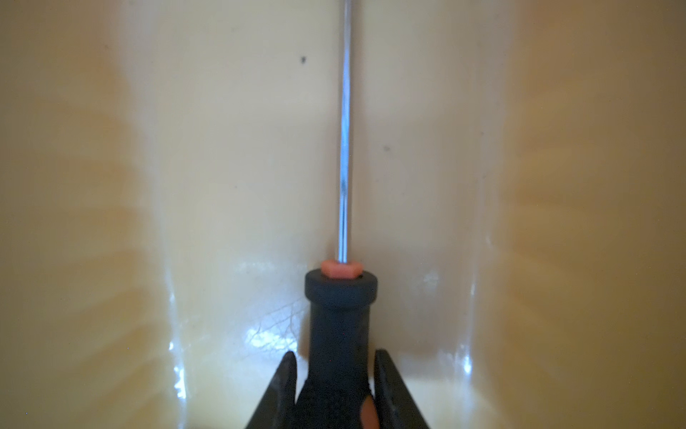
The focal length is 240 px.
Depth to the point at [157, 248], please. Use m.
0.102
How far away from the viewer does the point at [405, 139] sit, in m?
0.090
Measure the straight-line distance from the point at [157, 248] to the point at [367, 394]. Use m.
0.100
